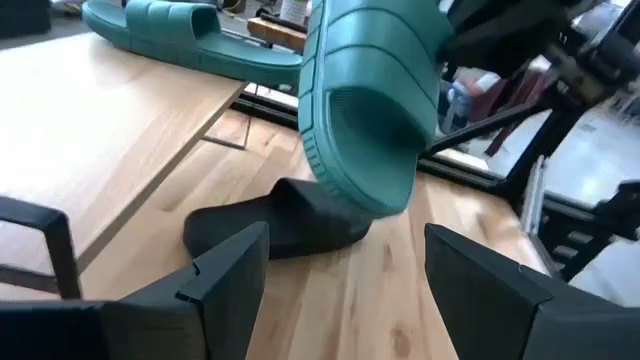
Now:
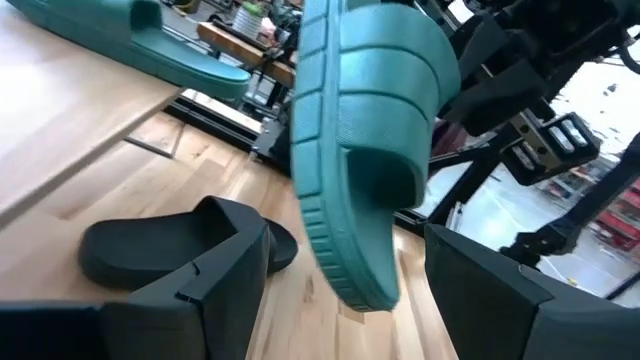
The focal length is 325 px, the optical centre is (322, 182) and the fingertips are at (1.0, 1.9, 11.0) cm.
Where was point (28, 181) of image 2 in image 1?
[138, 183]
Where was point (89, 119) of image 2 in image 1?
[173, 124]
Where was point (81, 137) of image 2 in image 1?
[170, 141]
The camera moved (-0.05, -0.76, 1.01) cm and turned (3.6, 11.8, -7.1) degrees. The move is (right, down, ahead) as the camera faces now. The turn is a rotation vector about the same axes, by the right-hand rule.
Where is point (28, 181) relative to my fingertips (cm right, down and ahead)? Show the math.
In image 1: (138, 183)
Lens distortion: small, but the shift is too small to rely on once the turn is undone
Depth ~ 17.6 cm
Right of the camera ~ -16.1 cm
Down from the camera ~ -0.1 cm
From the fingertips = (right, down, depth) - fingertips = (-16.1, -0.1, 17.6) - (1.0, 1.9, 11.0) = (-17.1, -2.0, 6.6) cm
Between the fingers? no
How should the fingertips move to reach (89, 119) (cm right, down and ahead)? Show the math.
In image 1: (173, 124)
Lens distortion: small
With the camera's turn undone = (173, 124) rotated by (-3.6, -11.8, 7.1) degrees = (93, 115)
Shift in x = 93 - 89 = 4 px, too small to triangulate
Depth ~ 24.7 cm
Right of the camera ~ -17.9 cm
Down from the camera ~ -4.9 cm
From the fingertips = (right, down, depth) - fingertips = (-17.9, -4.9, 24.7) - (1.0, 1.9, 11.0) = (-18.9, -6.8, 13.7) cm
Between the fingers? no
